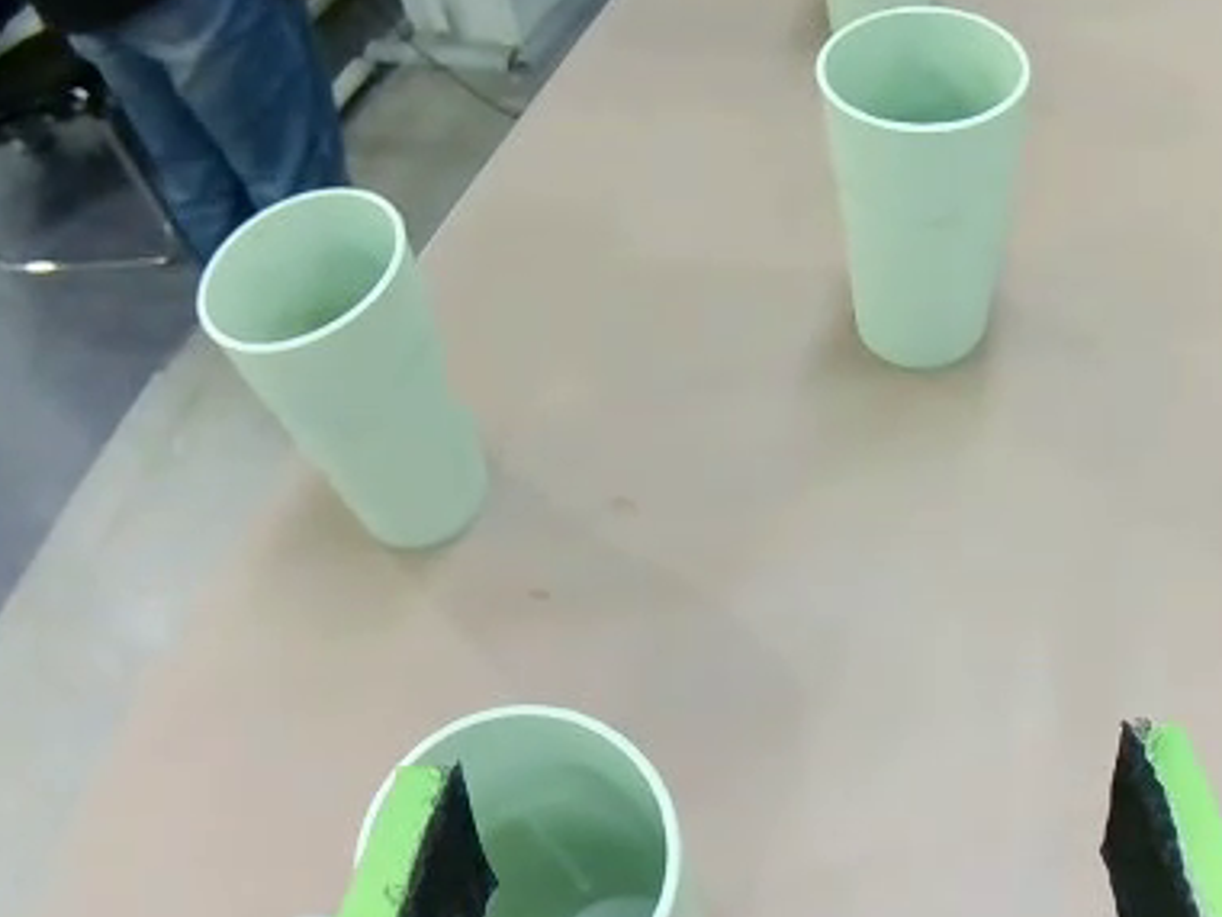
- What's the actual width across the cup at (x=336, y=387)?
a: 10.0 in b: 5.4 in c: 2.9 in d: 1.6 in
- c: 2.9 in
